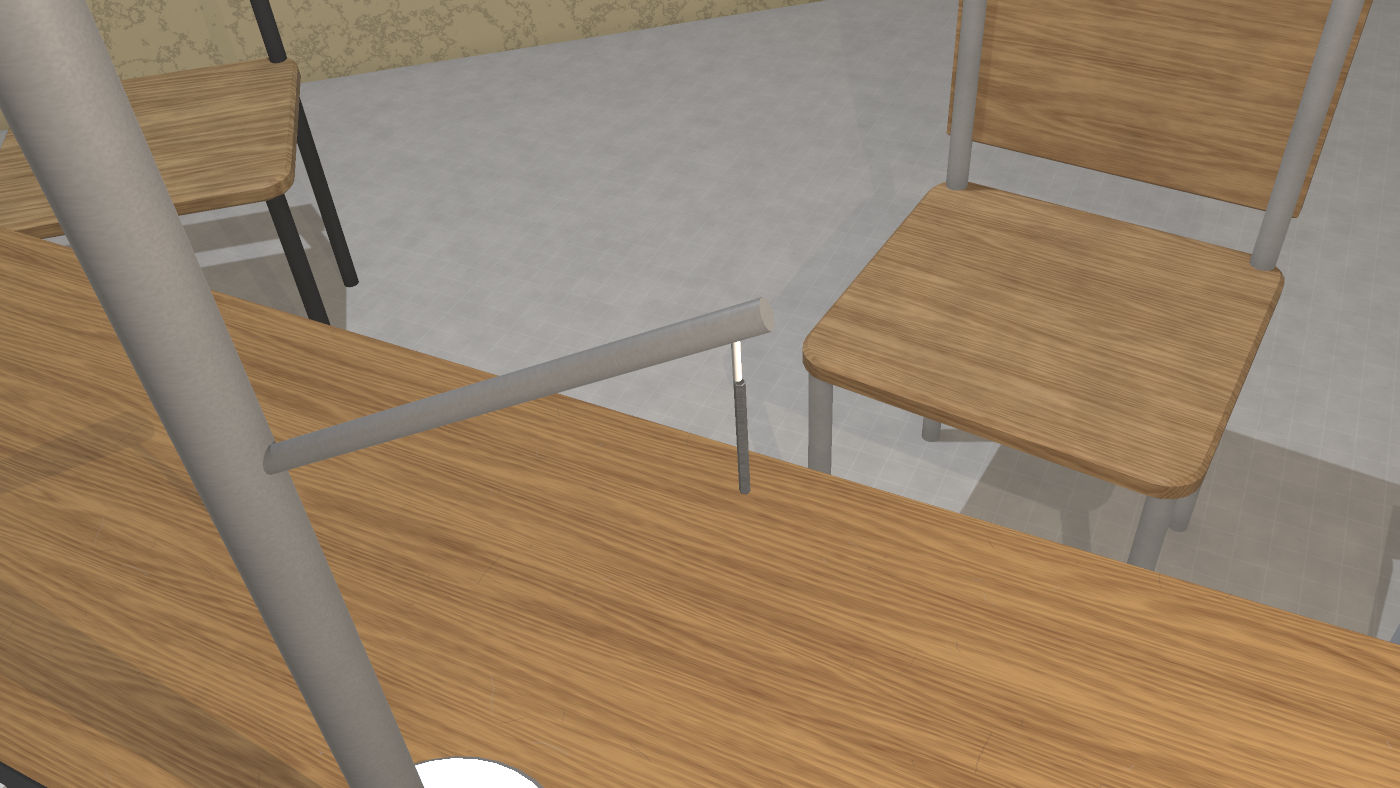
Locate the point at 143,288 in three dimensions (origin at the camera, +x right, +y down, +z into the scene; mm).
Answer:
(-139, -26, 290)

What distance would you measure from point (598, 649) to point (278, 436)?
0.294 m

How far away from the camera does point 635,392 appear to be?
194.4cm

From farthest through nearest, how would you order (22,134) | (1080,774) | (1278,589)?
1. (1278,589)
2. (1080,774)
3. (22,134)

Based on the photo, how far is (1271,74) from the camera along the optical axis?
1.221 meters

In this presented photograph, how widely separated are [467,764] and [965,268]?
0.971m

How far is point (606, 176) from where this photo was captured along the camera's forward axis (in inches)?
96.64

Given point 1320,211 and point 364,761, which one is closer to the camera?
point 364,761

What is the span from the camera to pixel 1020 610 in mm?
646

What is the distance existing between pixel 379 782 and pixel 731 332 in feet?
0.899

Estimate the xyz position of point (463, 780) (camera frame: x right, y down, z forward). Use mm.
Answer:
(-117, 191, 574)

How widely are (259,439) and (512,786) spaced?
0.296 m

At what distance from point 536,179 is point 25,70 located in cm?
225.5

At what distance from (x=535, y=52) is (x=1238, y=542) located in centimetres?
203.3

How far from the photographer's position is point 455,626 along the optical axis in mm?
661

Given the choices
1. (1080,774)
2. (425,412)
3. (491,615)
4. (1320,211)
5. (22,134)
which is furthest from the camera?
(1320,211)

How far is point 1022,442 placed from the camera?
3.872ft

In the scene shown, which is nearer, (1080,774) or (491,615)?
(1080,774)

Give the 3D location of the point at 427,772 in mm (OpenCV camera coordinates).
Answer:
(-136, 189, 578)

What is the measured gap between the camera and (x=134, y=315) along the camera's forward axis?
29.4 cm

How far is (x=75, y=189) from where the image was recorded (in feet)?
0.883

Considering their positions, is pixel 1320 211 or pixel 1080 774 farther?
pixel 1320 211

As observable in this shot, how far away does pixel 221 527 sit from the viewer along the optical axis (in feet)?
1.153
